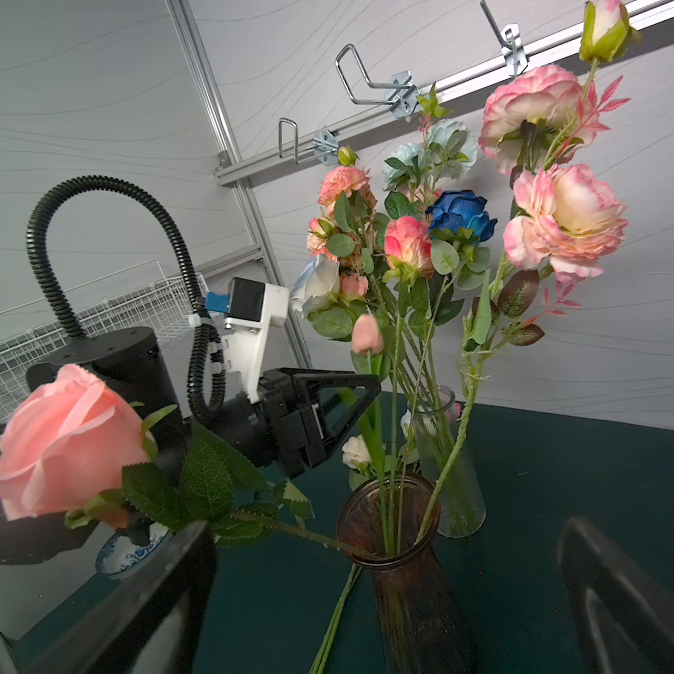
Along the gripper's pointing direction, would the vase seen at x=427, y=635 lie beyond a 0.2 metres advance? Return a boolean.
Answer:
false
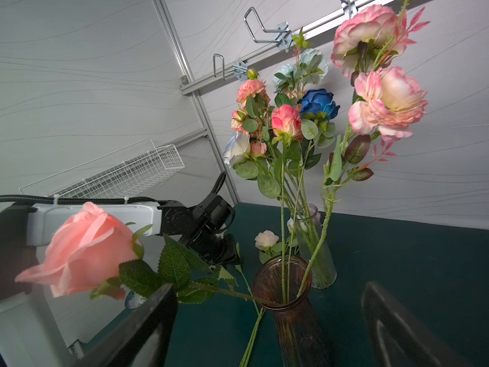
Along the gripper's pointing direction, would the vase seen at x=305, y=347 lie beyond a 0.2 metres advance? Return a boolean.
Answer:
false
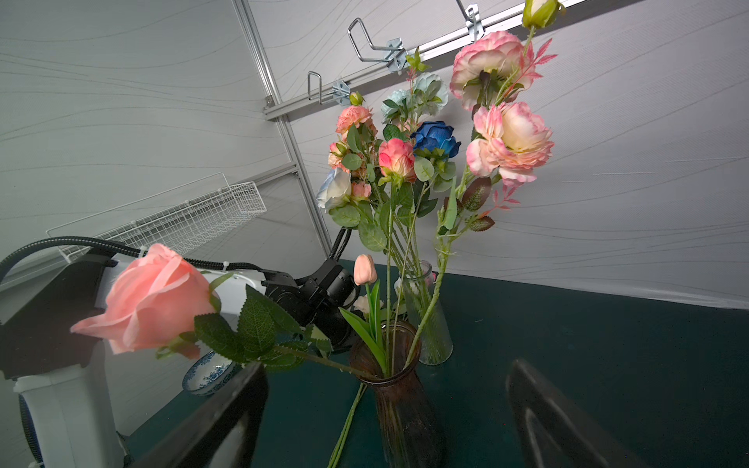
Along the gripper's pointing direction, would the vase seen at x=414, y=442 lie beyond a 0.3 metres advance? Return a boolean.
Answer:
false
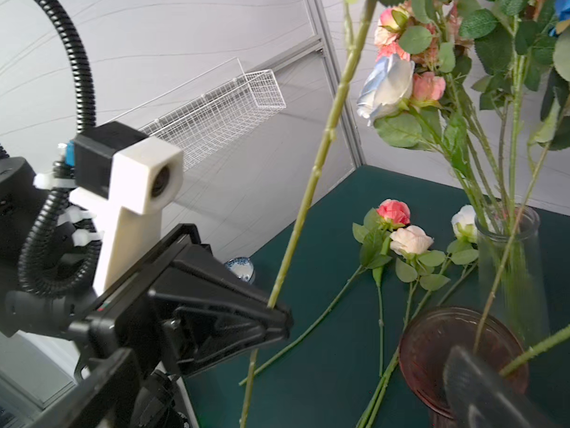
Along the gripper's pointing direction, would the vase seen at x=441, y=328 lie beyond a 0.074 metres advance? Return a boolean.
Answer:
true
